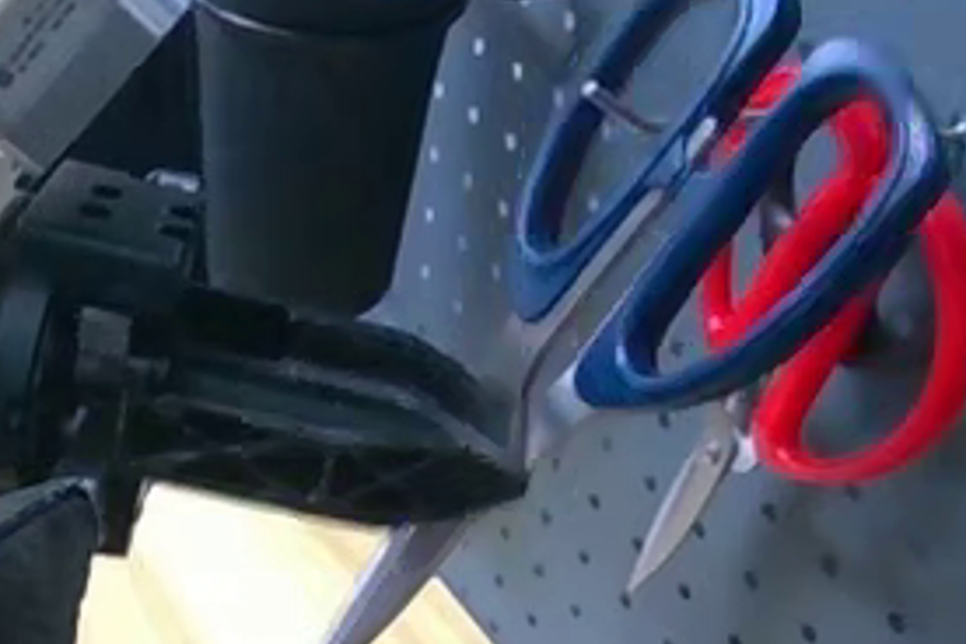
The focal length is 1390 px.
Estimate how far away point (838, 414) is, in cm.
31.5
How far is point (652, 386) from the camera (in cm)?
23.9
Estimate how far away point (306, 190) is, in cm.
38.8
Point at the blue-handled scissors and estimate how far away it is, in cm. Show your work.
Position in the image: (554, 271)
Edge pixels: (522, 461), (827, 46)
Apparent span = sqrt((827 - 522)^2 + (461 - 46)^2) = 515 px
True span ≈ 10.5 cm
Distance = focal length * true span / apparent span = 1390 * 10.5 / 515 = 28.3 cm
